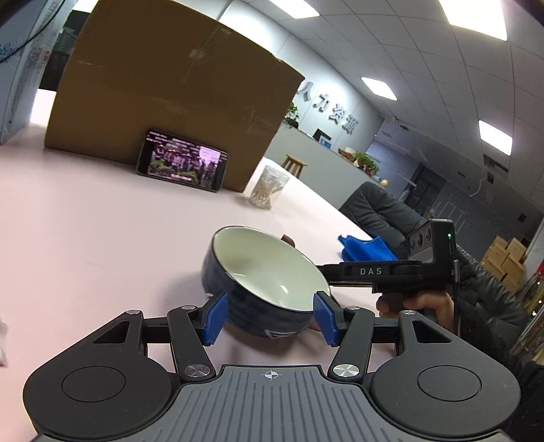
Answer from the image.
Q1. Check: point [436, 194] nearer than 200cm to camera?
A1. no

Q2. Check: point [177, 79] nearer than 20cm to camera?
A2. no

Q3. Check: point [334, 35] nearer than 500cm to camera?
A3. yes

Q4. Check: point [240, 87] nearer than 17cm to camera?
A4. no

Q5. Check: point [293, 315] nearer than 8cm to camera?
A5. no

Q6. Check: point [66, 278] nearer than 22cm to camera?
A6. yes

